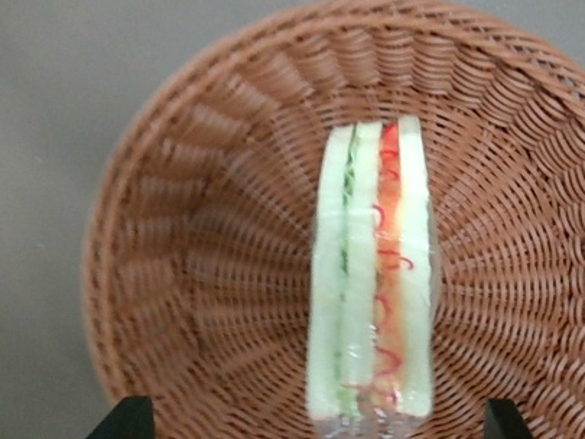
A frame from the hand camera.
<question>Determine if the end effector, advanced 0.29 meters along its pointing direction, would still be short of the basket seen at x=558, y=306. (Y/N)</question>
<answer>N.</answer>
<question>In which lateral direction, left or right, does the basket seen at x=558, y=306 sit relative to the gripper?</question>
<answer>Right.</answer>
